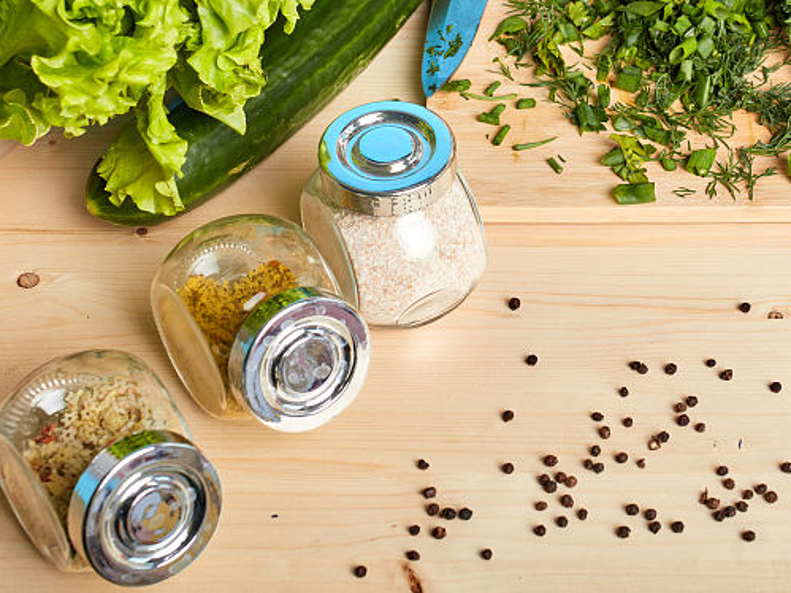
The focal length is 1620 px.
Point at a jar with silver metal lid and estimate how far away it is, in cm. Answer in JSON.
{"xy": [103, 470], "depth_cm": 51.5}
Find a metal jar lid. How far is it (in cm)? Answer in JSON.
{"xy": [145, 508], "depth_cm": 52.4}
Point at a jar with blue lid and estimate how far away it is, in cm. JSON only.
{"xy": [395, 214], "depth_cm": 58.2}
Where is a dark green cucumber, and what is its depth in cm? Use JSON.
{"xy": [308, 54], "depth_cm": 66.3}
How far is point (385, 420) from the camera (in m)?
0.609
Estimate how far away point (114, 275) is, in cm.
64.2
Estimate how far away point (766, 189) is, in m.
0.671
